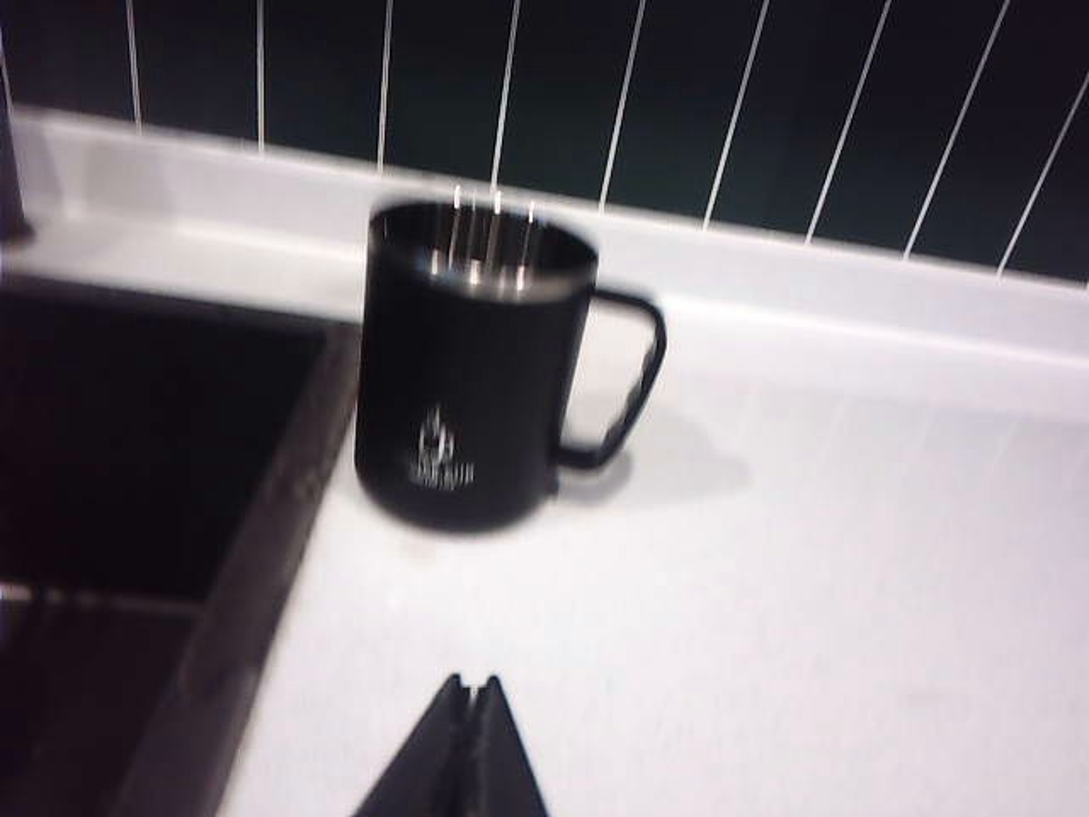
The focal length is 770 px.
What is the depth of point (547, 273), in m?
0.307
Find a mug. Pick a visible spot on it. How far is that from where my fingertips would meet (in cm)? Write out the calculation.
Where the fingertips would meet: pixel (482, 707), depth ≈ 9.6 cm
Mug: pixel (482, 293), depth ≈ 24.8 cm
Forward = object depth − fingertip depth = 24.8 − 9.6 = 15.2 cm
Right of the fingertips ≈ -1.4 cm
Down from the fingertips ≈ -7.3 cm
Distance = √(forward² + right² + down²) = √(15.2² + (-1.4)² + (-7.3)²) = 16.9 cm
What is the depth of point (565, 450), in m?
0.314
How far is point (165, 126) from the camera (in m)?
0.510
